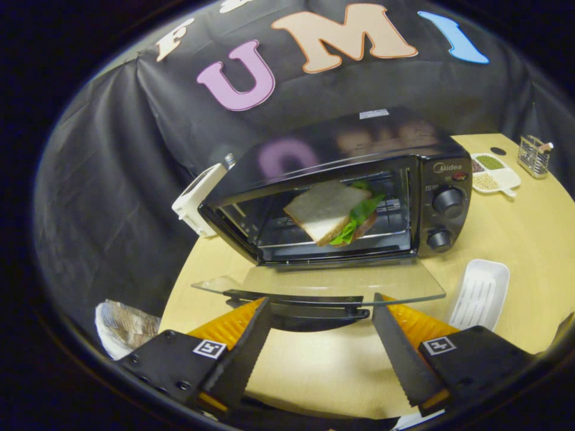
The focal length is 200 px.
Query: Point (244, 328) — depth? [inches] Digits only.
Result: 3.7
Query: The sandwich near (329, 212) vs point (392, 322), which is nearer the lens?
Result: point (392, 322)
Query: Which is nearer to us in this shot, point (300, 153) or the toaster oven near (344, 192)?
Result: point (300, 153)
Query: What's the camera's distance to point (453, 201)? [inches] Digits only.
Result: 5.2
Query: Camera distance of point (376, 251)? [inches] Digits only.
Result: 9.9
